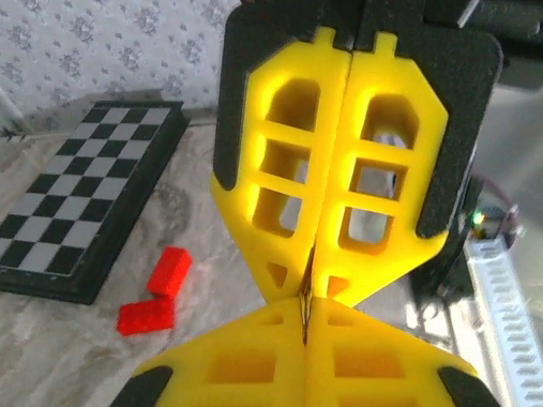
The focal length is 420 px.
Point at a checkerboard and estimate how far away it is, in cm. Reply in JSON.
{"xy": [55, 246], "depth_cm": 54.9}
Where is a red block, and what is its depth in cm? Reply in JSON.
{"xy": [171, 268], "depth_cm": 51.5}
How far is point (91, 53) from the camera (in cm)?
74.0
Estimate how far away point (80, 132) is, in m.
0.713
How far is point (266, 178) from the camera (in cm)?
8.9
